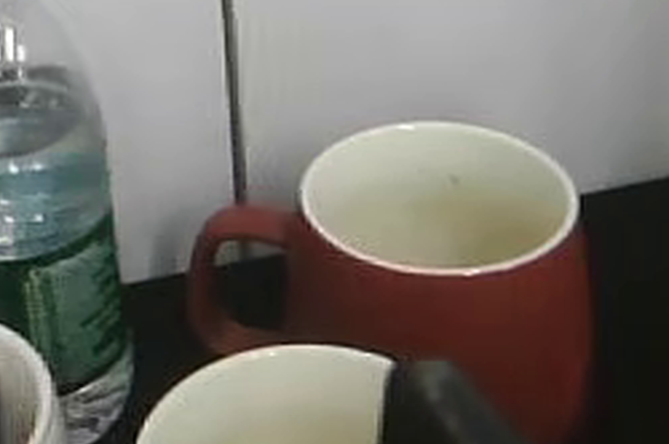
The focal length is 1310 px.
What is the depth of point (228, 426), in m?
0.321
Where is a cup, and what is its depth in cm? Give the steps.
Pixel: (429, 239)
Edges: (240, 206), (589, 311)
Size in the image = √((589 − 240)² + (311 − 206)²) = 364 px
True size ≈ 10.5 cm
Distance from the camera = focal length × true size ÷ size in the image = 1310 × 10.5 ÷ 364 = 37.8 cm
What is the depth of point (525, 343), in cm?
35.5
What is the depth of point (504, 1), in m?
0.466
